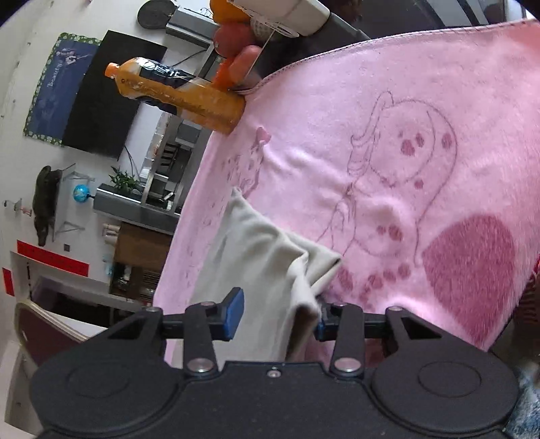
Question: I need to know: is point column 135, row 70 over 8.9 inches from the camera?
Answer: yes

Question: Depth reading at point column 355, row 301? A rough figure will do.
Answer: 6 inches

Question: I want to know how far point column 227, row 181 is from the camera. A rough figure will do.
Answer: 17 inches

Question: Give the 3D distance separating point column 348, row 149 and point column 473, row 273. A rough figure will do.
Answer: 6 inches

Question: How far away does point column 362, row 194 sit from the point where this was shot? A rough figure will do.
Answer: 7 inches

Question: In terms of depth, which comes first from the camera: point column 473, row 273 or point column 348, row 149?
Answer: point column 473, row 273

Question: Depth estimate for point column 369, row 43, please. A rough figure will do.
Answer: 8 inches

